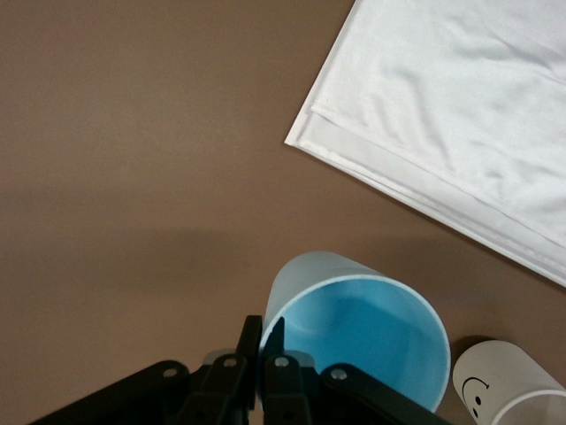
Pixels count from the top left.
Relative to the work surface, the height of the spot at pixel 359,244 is 0.0 cm.
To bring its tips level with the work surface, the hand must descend 22.7 cm.
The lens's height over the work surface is 38.0 cm.
